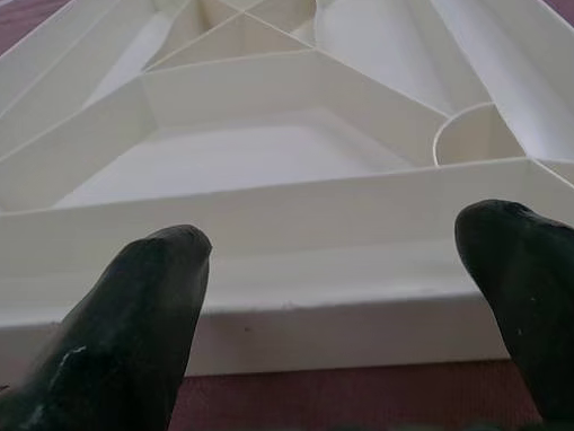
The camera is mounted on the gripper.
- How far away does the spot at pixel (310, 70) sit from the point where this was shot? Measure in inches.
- 8.0 in
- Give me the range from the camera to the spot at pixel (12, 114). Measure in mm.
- 216 mm
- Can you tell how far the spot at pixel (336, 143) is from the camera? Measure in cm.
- 18.2 cm
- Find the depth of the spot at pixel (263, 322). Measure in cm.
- 10.5 cm
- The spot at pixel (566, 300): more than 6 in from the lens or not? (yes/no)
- No
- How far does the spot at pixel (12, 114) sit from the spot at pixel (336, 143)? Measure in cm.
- 15.4 cm
